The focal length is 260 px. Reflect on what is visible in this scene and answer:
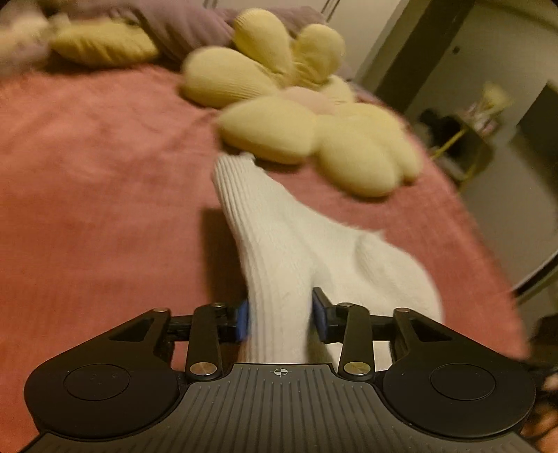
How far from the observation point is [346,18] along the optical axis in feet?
4.437

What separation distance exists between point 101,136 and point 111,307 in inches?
9.52

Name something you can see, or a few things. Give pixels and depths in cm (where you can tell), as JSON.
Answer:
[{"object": "yellow flower-shaped cushion", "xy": [299, 114], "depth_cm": 37.4}, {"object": "pink bedspread", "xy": [104, 174], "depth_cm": 24.3}, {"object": "white ribbed sock", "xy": [279, 250]}]

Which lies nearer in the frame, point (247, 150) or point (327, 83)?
point (247, 150)

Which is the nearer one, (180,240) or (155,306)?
(155,306)

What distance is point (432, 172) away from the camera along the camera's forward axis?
59.6 cm

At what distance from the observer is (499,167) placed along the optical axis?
1427 mm

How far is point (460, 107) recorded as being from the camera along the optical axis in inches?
70.65

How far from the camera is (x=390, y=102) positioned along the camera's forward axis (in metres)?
2.926

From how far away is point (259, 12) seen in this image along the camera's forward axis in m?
0.387

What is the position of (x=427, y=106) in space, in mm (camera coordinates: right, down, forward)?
(1598, -1343, 2256)

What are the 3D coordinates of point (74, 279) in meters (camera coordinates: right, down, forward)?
(-0.174, 0.041, 0.167)

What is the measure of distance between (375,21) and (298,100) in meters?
1.692

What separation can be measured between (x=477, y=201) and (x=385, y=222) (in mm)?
1888

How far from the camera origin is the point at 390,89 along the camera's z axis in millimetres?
2931

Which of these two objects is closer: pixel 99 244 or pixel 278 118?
pixel 99 244

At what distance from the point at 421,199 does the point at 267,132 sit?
12.77 inches

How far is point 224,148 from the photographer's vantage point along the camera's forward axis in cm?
33.9
